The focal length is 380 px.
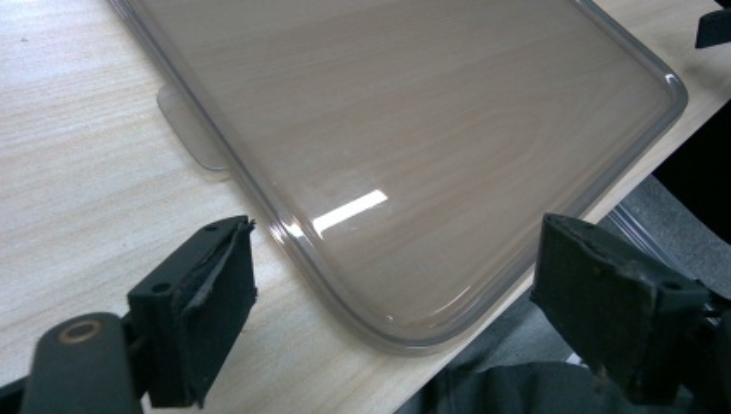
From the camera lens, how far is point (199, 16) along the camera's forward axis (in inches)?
6.73

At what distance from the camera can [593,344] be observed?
0.245 feet

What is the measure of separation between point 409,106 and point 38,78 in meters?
0.149

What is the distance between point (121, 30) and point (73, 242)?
0.095m

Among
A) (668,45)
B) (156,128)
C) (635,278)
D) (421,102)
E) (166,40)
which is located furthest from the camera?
(668,45)

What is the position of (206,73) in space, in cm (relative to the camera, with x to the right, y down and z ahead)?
(-6.7, -5.7, 15.7)

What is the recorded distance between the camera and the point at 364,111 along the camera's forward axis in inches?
6.91

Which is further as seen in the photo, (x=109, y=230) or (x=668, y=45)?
(x=668, y=45)

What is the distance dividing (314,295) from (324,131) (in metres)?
0.072

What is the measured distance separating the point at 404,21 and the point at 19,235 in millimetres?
203

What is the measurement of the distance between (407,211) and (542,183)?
0.082m

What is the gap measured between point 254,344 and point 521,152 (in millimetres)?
159

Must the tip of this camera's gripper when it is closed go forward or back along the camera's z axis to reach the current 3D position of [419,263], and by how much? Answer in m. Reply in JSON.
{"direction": "forward", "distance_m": 0.033}

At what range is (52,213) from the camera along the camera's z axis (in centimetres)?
11.5

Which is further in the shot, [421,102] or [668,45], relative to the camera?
[668,45]

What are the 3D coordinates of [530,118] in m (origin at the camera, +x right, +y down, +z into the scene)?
(0.094, -0.051, 0.214)

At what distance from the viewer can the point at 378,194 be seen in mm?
156

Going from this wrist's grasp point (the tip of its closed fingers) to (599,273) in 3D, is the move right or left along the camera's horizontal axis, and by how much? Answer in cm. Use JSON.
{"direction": "right", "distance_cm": 3.6}

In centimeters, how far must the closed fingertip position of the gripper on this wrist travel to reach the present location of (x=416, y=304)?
3.8

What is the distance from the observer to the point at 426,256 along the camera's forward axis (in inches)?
5.87

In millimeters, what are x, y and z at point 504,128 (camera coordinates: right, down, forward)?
(75, -43, 202)

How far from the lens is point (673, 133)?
0.844 feet

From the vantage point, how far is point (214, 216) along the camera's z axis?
0.427 ft

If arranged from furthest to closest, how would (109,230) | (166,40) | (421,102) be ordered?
(421,102) > (166,40) > (109,230)

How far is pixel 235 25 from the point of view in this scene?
17.5 centimetres

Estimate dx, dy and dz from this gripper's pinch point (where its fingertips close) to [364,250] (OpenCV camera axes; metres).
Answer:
(-0.010, 0.009, 0.028)
